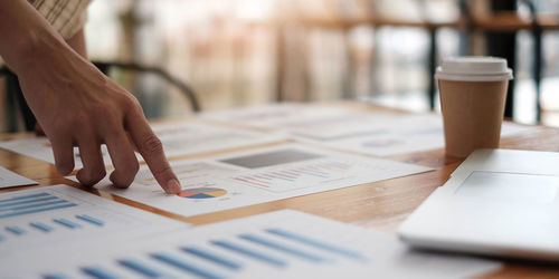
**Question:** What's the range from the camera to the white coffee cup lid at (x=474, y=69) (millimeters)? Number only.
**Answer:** 1127

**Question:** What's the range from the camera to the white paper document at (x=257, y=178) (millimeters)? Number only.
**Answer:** 1044

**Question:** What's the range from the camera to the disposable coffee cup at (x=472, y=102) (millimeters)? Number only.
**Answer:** 1136

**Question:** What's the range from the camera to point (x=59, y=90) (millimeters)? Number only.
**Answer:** 955

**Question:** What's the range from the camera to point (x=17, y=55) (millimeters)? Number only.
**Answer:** 961

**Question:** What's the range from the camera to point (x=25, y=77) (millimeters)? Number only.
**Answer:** 962

